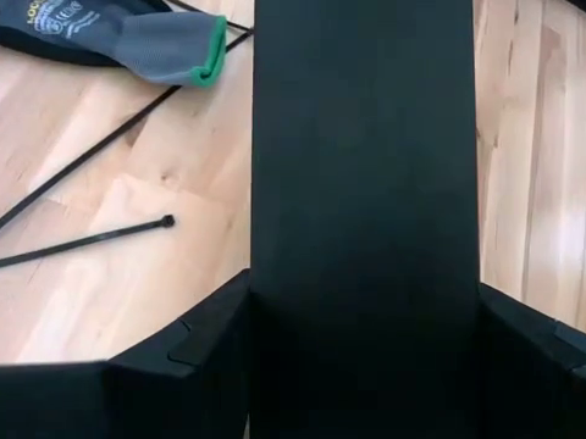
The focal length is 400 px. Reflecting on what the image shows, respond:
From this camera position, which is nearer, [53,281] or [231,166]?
[53,281]

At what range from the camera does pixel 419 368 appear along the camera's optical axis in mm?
80

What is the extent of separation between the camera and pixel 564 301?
363mm

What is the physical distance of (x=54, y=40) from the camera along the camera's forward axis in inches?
11.56

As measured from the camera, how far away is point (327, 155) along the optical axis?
0.287 ft

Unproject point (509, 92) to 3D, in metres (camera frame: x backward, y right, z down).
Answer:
(-0.432, 0.247, -0.145)

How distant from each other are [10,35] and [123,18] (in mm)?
75

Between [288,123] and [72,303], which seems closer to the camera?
[288,123]

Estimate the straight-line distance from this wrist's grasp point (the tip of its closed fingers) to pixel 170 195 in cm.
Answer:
21.7

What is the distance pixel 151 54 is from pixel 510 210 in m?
0.35

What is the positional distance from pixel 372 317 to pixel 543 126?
1.505 ft

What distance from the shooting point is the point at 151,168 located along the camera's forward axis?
0.30 metres

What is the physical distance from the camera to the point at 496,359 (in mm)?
75

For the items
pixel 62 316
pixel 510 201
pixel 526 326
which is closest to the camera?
pixel 526 326

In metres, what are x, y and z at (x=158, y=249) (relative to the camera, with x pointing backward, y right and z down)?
(-0.280, -0.092, 0.021)

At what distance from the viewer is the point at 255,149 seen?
3.56 inches

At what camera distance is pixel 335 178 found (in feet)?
0.28

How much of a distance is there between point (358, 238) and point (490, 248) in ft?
1.06

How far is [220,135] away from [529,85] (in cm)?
36.9

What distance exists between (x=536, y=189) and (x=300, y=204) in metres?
0.40

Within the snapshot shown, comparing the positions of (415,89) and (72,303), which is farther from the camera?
(72,303)

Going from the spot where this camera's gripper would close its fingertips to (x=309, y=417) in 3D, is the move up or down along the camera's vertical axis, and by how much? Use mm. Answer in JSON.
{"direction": "down", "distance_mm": 22}

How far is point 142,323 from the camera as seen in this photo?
0.26 meters

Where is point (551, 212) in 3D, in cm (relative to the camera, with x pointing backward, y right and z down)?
(-39.3, 27.1, -0.7)

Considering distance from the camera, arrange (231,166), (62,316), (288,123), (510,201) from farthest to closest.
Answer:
(510,201) → (231,166) → (62,316) → (288,123)

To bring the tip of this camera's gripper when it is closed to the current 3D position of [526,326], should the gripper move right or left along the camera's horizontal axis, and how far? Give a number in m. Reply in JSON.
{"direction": "right", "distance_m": 0.025}

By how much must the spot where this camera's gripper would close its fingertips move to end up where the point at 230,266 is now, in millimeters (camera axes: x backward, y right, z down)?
(-181, -63, 14)
